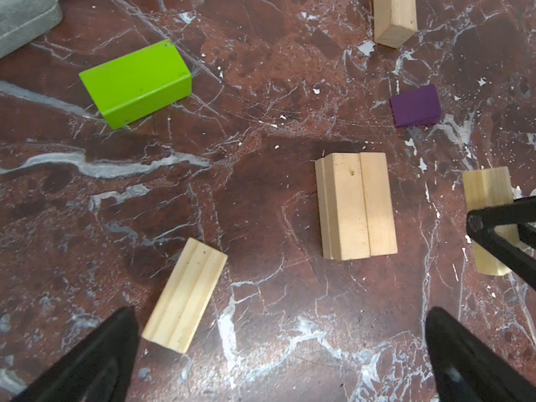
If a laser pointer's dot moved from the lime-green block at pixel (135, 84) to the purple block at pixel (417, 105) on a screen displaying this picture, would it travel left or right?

Right

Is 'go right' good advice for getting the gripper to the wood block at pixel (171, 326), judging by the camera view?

No

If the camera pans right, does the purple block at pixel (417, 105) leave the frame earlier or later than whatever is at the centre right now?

Later

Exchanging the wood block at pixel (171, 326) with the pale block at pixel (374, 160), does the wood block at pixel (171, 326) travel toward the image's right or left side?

Right

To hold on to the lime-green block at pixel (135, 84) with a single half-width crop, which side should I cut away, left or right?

Right

